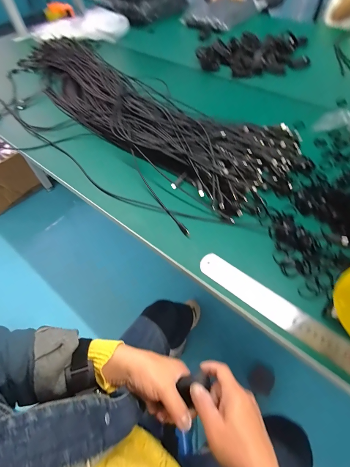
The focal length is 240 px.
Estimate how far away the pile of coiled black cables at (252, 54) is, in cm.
81.1
